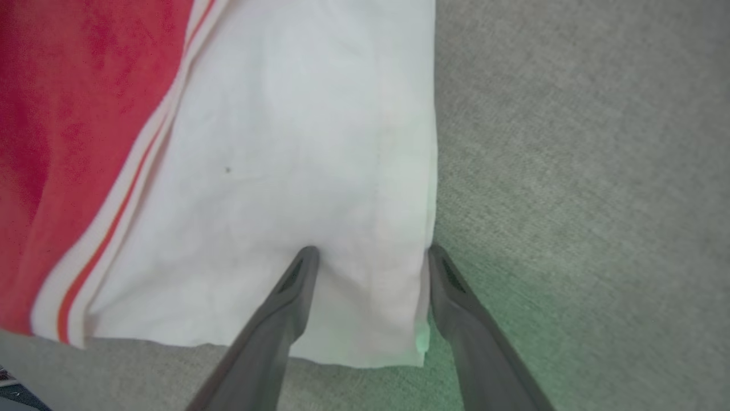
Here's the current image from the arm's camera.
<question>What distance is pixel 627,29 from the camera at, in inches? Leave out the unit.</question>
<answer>3.8</answer>
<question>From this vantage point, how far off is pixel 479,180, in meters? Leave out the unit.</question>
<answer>0.096</answer>
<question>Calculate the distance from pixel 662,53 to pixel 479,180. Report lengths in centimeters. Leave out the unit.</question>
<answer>8.5</answer>
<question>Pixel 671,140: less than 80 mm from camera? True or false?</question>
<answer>False.</answer>
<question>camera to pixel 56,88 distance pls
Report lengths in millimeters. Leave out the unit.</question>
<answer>102</answer>
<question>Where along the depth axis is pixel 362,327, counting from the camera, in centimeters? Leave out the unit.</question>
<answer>9.6</answer>
